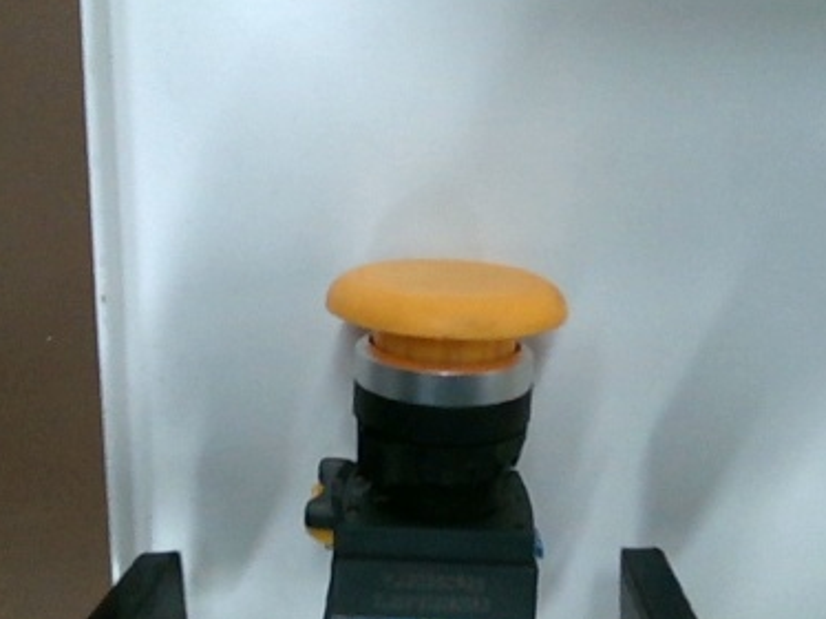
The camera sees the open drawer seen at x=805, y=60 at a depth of 174 mm.
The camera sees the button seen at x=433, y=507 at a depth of 157 mm.
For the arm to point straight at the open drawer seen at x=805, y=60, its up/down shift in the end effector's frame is 99 mm up.
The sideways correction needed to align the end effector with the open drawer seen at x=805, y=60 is 82 mm right.
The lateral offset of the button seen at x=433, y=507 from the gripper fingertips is 6 mm right.
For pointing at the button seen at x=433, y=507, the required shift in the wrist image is up.
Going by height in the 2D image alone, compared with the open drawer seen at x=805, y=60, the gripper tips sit lower.
